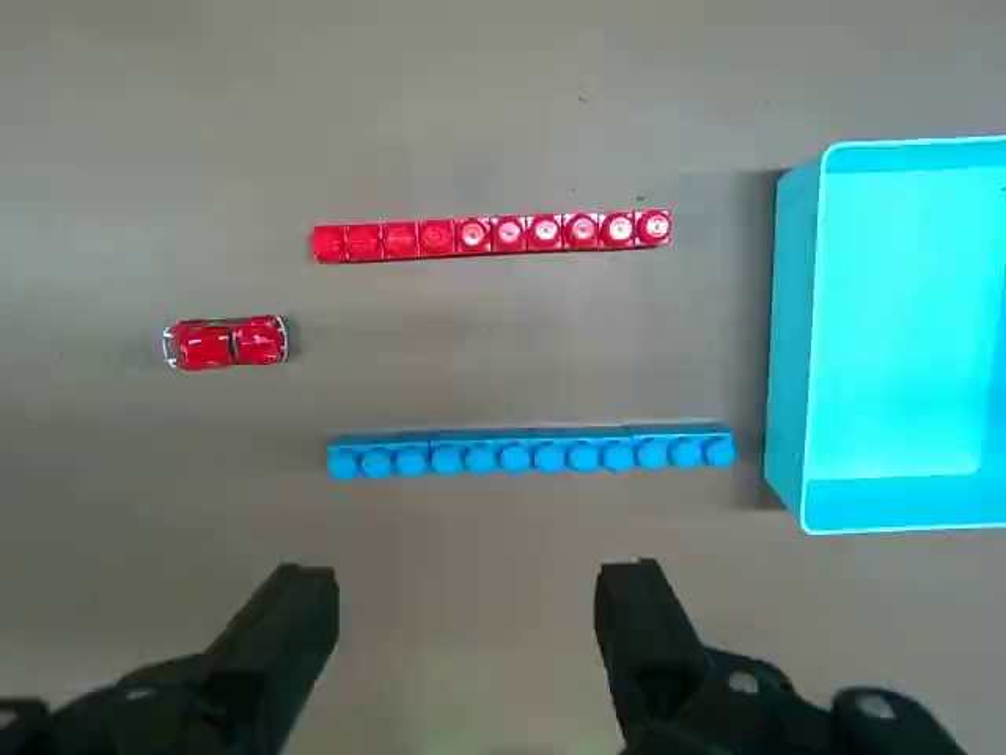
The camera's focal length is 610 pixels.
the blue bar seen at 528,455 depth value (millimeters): 567
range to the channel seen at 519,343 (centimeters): 58.4
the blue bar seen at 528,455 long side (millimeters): 380
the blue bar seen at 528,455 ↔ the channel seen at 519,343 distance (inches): 4.2
